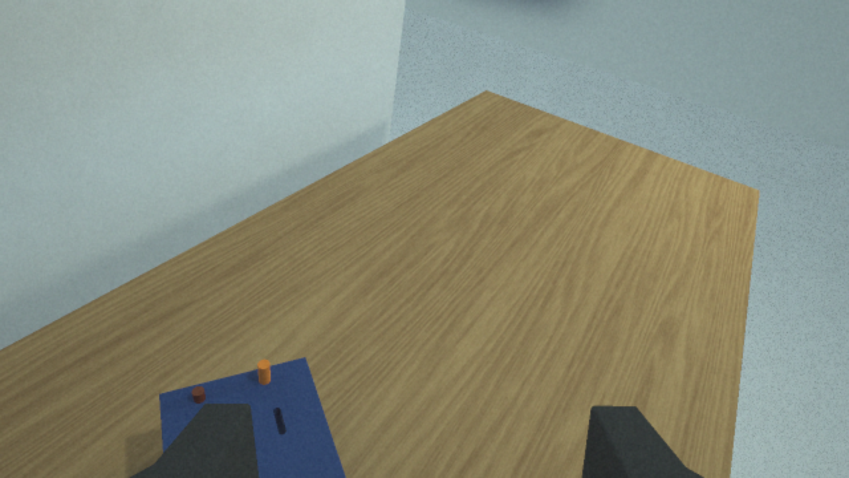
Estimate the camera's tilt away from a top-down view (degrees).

approx. 53 degrees

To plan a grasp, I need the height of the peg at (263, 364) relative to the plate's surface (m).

approx. 0.017 m

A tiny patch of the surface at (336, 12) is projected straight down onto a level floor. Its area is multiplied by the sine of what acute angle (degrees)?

approx. 0 degrees

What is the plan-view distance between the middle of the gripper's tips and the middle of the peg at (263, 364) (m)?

approx. 0.176 m

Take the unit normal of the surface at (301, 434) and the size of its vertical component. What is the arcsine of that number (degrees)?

approx. 90 degrees

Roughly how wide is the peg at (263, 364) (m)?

approx. 0.008 m

